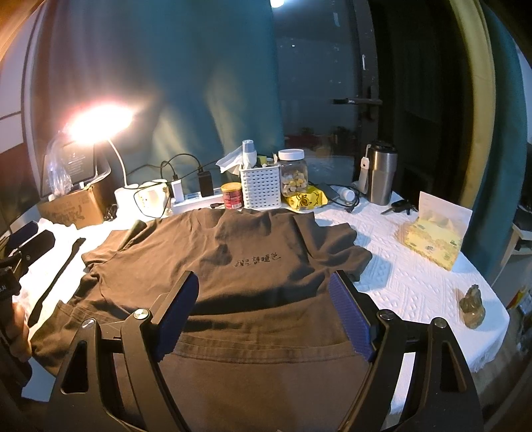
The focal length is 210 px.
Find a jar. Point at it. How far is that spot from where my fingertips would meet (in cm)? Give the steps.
Where the fingertips would meet: pixel (265, 273), depth ≈ 12.9 cm
Jar: pixel (293, 172), depth ≈ 49.3 cm
Forward = object depth − fingertip depth = 49.3 − 12.9 = 36.4 cm
Right of the fingertips ≈ 7.2 cm
Down from the fingertips ≈ -14.6 cm
Straight-line distance = √(forward² + right² + down²) = √(36.4² + 7.2² + (-14.6)²) = 39.9 cm
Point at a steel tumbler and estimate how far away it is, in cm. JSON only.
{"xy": [381, 175], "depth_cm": 46.5}
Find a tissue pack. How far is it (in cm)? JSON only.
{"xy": [432, 236], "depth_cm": 28.6}
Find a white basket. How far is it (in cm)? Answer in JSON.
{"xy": [259, 186], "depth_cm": 50.1}
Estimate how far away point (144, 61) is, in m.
0.37
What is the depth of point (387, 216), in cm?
44.9
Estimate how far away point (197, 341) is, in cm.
21.9
